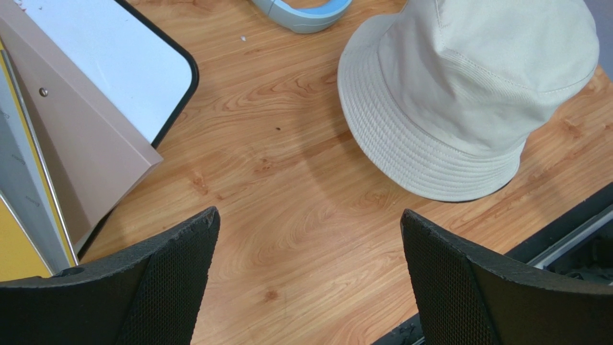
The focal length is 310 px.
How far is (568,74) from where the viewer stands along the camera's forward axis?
0.257 meters

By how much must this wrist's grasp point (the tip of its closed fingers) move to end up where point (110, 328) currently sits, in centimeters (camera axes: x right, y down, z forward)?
(-4.4, 1.6, -8.0)

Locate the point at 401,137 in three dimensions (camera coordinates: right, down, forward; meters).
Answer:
(0.096, -0.040, 0.329)

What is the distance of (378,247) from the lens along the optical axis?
43.7 cm

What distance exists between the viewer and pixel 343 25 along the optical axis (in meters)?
0.515

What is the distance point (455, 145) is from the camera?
0.311 meters

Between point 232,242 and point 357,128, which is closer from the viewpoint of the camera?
point 357,128

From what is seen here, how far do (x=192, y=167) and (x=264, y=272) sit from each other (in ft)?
0.547

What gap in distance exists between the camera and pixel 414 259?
0.423 feet

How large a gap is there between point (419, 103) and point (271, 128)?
8.58 inches

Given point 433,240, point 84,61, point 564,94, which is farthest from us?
point 84,61

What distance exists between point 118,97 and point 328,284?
0.323 meters

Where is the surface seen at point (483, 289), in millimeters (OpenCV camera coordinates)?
(44, 29, 78)

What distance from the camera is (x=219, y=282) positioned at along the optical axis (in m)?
0.386

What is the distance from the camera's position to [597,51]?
267 millimetres

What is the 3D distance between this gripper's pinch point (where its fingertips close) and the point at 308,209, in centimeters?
28.2

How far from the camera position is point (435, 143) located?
31.7 centimetres

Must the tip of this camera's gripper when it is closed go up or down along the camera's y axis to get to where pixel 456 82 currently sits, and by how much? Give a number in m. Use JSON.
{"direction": "up", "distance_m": 0.097}

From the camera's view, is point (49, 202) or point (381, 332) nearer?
point (49, 202)

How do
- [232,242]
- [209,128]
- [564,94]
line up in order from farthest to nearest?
[209,128] → [232,242] → [564,94]

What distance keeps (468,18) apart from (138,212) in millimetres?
411

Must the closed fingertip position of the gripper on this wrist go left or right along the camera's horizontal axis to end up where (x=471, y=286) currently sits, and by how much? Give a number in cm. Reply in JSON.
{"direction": "right", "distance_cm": 4.4}

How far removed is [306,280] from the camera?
40.7 cm

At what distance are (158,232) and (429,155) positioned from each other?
1.091ft

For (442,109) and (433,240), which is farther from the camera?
(442,109)

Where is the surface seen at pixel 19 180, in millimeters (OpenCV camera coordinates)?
(-255, 4, 270)

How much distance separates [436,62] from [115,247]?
15.93 inches
